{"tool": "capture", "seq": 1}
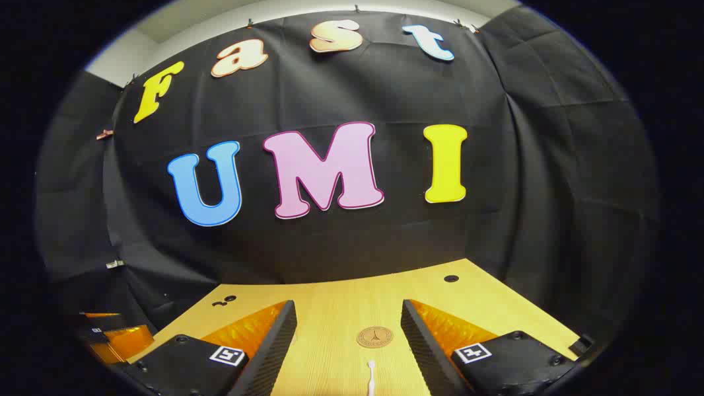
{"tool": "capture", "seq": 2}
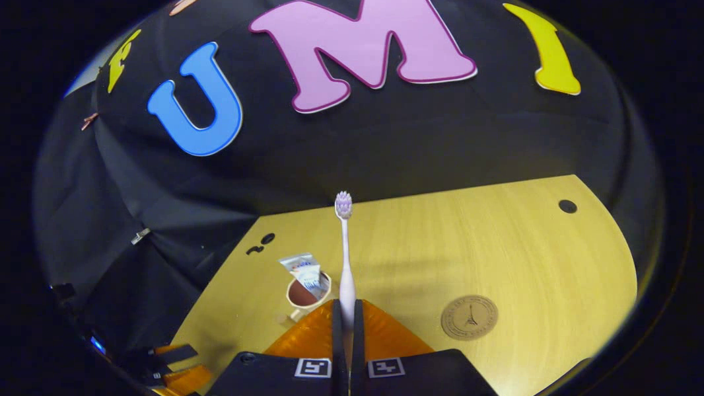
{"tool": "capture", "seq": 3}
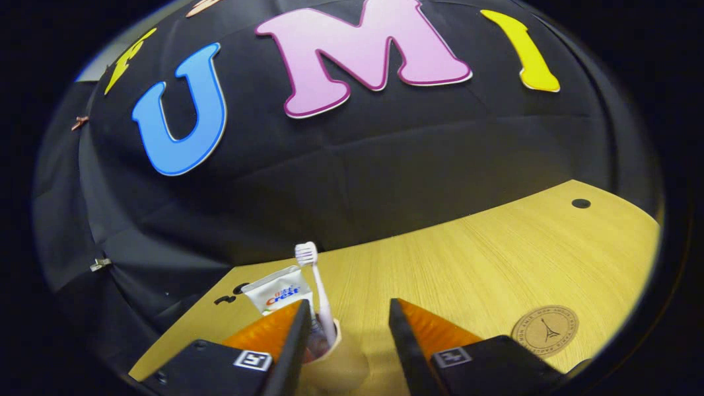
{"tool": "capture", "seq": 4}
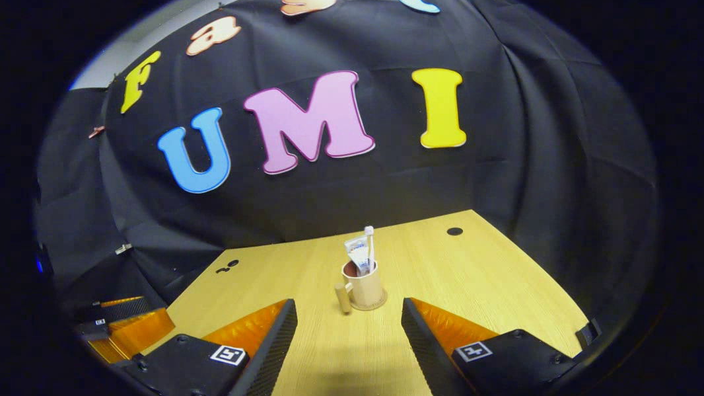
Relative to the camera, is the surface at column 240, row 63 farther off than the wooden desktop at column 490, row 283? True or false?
True

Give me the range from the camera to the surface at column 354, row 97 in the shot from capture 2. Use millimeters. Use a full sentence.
From the lens, the surface at column 354, row 97 in the shot from capture 2 is about 364 millimetres away.

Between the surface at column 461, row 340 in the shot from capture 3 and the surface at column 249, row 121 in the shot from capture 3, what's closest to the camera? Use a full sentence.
Comparing how far the surface at column 461, row 340 in the shot from capture 3 and the surface at column 249, row 121 in the shot from capture 3 are from the camera, the nearer is the surface at column 461, row 340 in the shot from capture 3.

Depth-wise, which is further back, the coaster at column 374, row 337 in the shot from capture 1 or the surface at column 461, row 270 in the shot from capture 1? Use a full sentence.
Checking the coaster at column 374, row 337 in the shot from capture 1 against the surface at column 461, row 270 in the shot from capture 1, the farther from the camera turns out to be the surface at column 461, row 270 in the shot from capture 1.

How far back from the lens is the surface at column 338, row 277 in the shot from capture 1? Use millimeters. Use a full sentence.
The range from the camera to the surface at column 338, row 277 in the shot from capture 1 is 758 millimetres.

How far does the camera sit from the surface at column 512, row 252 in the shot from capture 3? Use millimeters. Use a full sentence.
From where the picture was taken, the surface at column 512, row 252 in the shot from capture 3 is about 268 millimetres away.

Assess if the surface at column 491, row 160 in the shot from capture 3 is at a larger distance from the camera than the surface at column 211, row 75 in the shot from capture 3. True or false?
True

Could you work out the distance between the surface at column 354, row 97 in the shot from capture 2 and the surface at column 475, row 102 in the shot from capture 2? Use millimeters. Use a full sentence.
The surface at column 475, row 102 in the shot from capture 2 lies at a distance from the surface at column 354, row 97 in the shot from capture 2 of about 243 millimetres.

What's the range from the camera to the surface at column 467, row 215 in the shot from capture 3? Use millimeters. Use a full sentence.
The range from the camera to the surface at column 467, row 215 in the shot from capture 3 is 451 millimetres.

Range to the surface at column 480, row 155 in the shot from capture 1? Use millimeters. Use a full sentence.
The surface at column 480, row 155 in the shot from capture 1 sits 674 millimetres from the camera.

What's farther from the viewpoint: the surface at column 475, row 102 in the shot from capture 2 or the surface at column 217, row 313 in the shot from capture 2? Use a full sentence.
Between the surface at column 475, row 102 in the shot from capture 2 and the surface at column 217, row 313 in the shot from capture 2, the object deeper in the scene is the surface at column 217, row 313 in the shot from capture 2.

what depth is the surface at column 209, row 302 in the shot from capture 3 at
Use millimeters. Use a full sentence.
Seen from the camera, the surface at column 209, row 302 in the shot from capture 3 lies at a depth of 385 millimetres.

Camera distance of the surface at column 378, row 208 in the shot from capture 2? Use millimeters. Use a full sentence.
The distance between the lens and the surface at column 378, row 208 in the shot from capture 2 is 587 millimetres.

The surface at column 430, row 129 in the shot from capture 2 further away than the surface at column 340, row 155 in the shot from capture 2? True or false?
False

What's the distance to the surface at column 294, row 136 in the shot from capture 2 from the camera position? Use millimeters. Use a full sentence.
The depth at the surface at column 294, row 136 in the shot from capture 2 is 442 millimetres.

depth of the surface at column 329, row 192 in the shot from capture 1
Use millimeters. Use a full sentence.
Measured from the camera, the surface at column 329, row 192 in the shot from capture 1 is 661 millimetres away.

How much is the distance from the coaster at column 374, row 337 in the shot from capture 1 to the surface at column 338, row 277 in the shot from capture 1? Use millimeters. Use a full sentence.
Between the coaster at column 374, row 337 in the shot from capture 1 and the surface at column 338, row 277 in the shot from capture 1, the distance is 375 millimetres.

